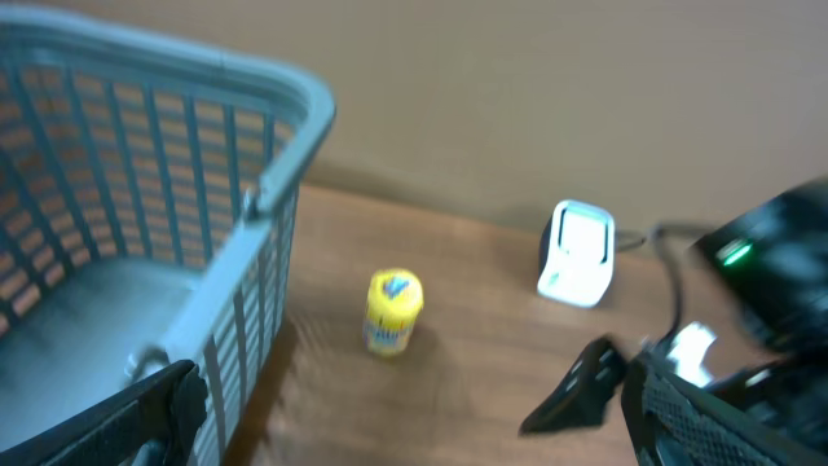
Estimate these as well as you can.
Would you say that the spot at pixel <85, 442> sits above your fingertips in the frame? no
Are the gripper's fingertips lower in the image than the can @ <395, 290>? yes
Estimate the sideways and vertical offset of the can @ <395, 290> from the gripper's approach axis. 19 mm left and 169 mm down
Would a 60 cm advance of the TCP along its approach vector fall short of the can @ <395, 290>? no
